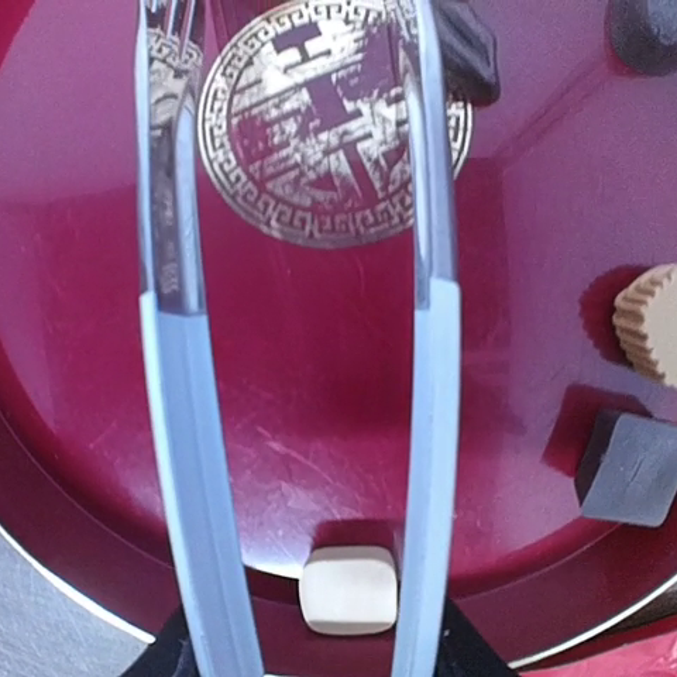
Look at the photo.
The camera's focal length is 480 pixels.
Would a gripper entering from the left border of the photo reach the dark square sooner than one entering from the right border?

no

Would you need to subtract from the round dark-red plate @ <601, 175>'s x-coordinate to reach the centre's x?

yes

Fill the blank with left or right so the sentence is correct for the camera view: 'The gripper is not to the ___ of the dark square.'

right

